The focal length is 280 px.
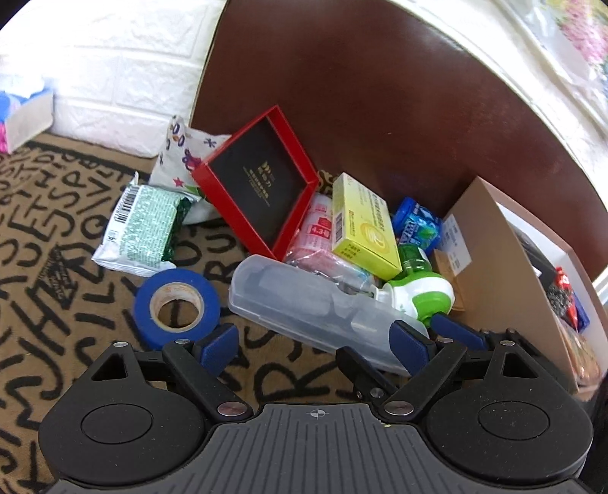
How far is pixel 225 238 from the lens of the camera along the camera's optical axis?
234 mm

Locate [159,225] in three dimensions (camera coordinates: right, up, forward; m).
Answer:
(-0.110, 0.023, 0.177)

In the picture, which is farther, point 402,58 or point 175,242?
point 402,58

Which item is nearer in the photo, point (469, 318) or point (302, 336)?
point (302, 336)

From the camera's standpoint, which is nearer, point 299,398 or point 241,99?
point 299,398

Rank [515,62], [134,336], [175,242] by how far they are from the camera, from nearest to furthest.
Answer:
[134,336], [175,242], [515,62]

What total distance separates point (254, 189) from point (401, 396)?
210mm

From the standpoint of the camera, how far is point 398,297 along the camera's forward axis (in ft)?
0.745

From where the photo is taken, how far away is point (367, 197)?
0.309m

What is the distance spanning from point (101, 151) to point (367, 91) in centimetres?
31.3

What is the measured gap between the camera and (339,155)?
1.005ft

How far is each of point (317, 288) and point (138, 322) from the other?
0.123 meters

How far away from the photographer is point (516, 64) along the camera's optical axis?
0.718 ft

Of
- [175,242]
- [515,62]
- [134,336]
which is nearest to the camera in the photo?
[134,336]

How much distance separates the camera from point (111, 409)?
0.050 metres

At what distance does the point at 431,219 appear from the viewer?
1.018 feet

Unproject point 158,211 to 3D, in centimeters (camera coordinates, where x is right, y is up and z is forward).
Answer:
(-11.3, 3.3, 17.9)

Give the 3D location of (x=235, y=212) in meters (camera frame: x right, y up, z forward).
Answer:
(-0.058, 0.033, 0.197)

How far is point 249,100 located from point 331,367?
0.879 ft

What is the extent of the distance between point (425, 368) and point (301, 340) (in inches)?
4.86

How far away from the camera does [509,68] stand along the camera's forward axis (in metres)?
0.225

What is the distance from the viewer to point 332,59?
230 mm
